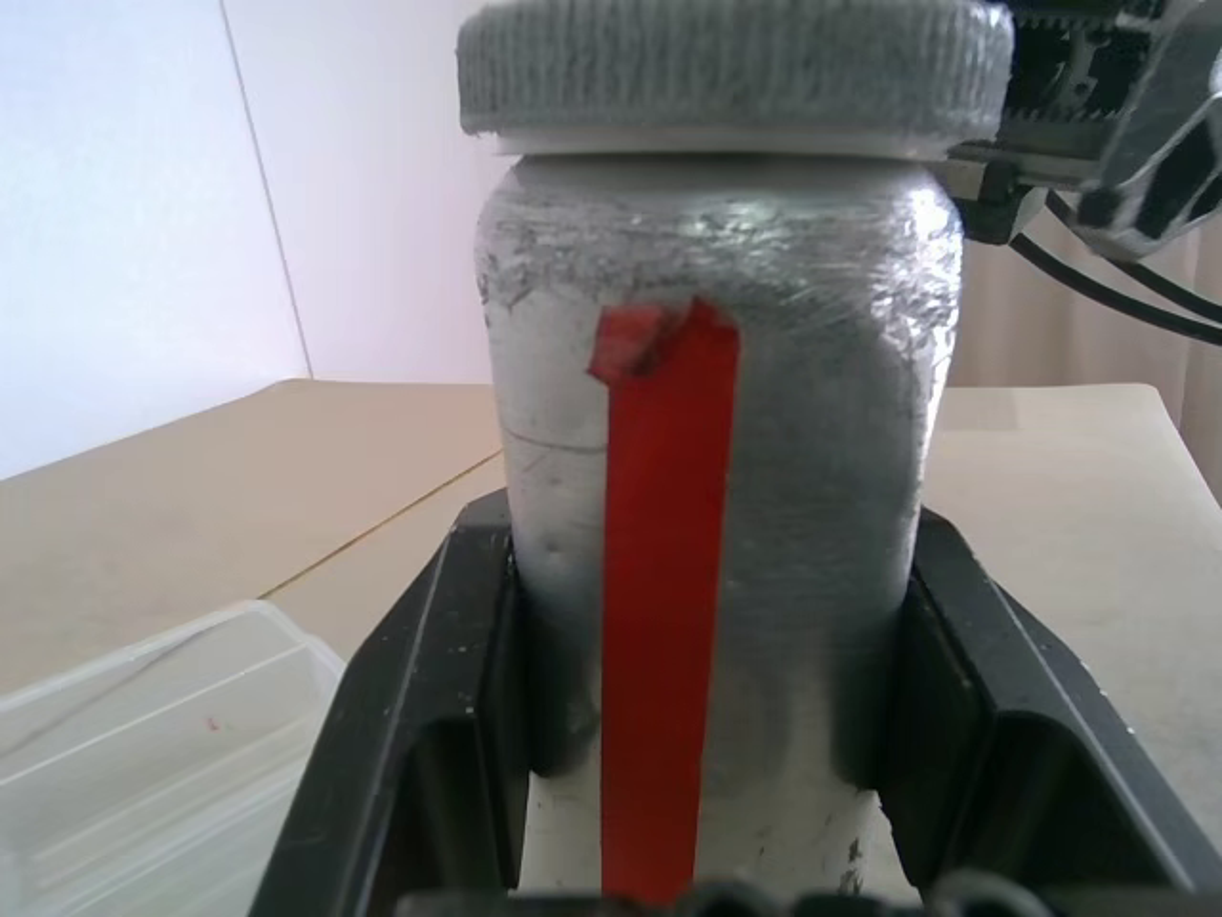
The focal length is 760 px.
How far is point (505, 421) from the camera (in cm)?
6.6
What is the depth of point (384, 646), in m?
0.066
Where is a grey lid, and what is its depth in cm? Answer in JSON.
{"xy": [884, 67], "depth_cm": 5.3}
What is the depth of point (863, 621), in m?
0.066
